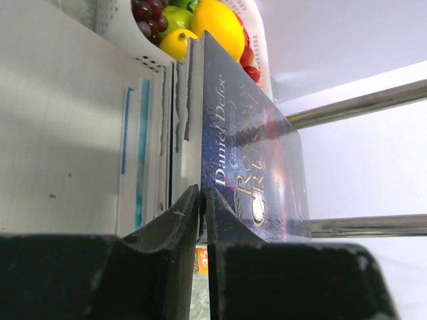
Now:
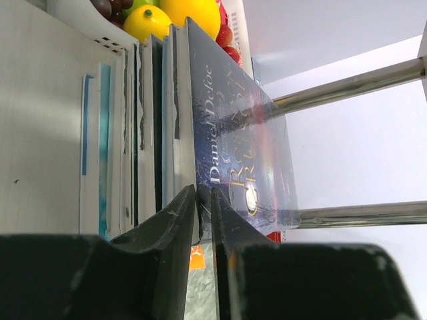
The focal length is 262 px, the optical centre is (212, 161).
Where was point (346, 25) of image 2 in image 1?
[363, 46]
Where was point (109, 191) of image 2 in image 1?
[145, 188]
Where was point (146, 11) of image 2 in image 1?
[180, 34]
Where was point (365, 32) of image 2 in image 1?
[383, 53]
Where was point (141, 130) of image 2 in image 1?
[176, 135]
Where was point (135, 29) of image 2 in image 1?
[171, 49]
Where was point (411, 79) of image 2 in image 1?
[426, 97]
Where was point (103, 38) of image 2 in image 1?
[143, 56]
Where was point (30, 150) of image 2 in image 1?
[81, 149]
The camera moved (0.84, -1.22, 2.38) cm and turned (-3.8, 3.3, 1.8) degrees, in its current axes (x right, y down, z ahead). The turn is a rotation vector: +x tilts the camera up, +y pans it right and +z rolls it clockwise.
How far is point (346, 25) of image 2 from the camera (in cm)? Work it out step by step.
Match in image 1: (363, 46)
Lens distortion: small
Corrected for the turn = (363, 46) rotated by (3.8, -3.3, -1.8) degrees = (344, 24)
Shift in x = 344 - 346 = -2 px, too small to triangulate
Depth by eye ≈ 59.3 cm
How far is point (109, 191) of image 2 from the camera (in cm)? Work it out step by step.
Match in image 1: (145, 188)
Lens distortion: small
Corrected for the turn = (145, 188) rotated by (3.8, -3.3, -1.8) degrees = (130, 173)
Shift in x = 130 - 109 = 21 px
Pixels from centre = 130 - 212 = -82 px
Depth = (focal length * move right - pixels from centre * move ahead) / shift = (262 * 0.84 - (-82) * 2.38) / 21 = (220.08 - (-195.16)) / 21 = 415.24 / 21 = 19.8 cm
